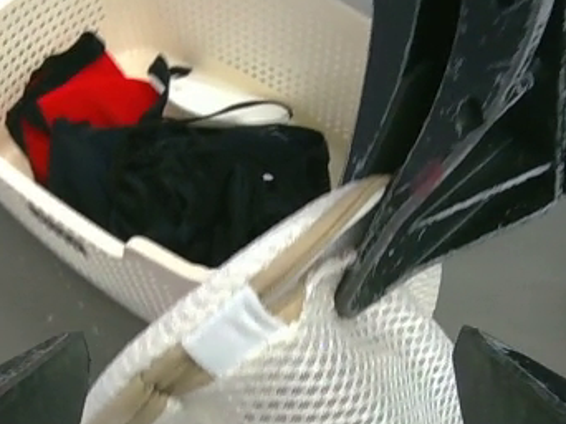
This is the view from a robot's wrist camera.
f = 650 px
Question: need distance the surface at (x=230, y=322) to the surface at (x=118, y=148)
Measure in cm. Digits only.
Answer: 40.3

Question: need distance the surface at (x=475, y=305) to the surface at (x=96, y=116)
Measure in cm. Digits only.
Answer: 37.8

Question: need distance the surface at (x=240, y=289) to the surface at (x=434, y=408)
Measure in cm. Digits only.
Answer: 10.1

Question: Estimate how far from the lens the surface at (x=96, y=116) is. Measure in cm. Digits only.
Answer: 59.2

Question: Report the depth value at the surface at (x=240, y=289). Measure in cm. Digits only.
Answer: 17.2

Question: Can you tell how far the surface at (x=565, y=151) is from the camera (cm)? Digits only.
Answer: 19.3

